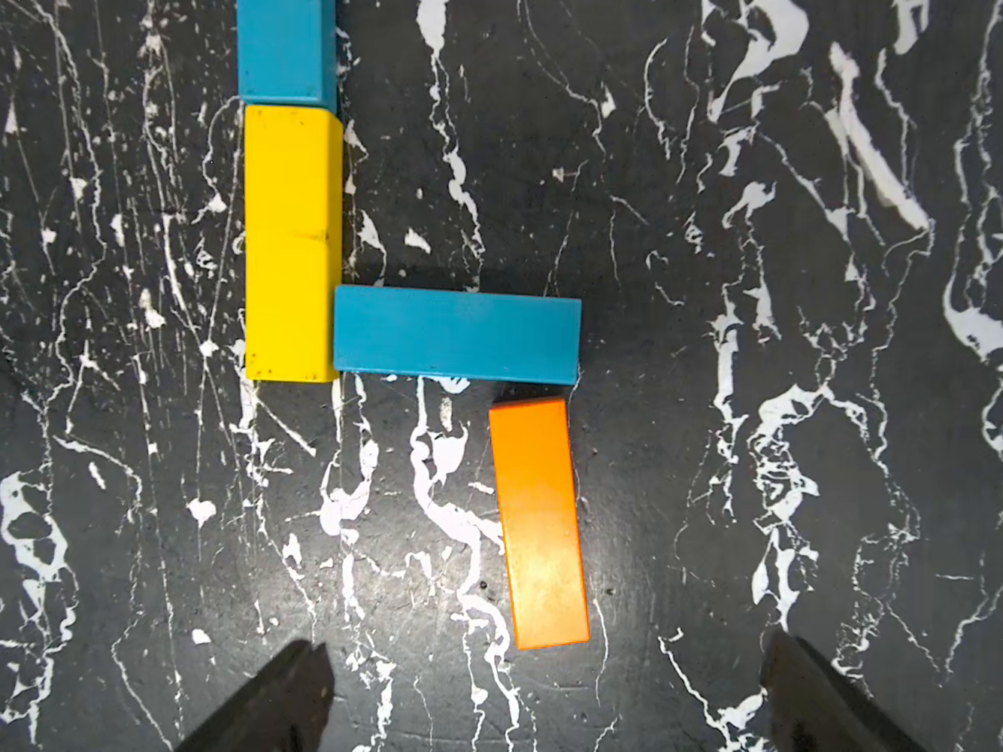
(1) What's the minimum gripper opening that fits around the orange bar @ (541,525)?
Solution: 2.9 centimeters
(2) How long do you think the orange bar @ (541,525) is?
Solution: 9.0 centimeters
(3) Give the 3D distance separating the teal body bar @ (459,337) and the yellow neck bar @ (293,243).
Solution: 6.7 centimeters
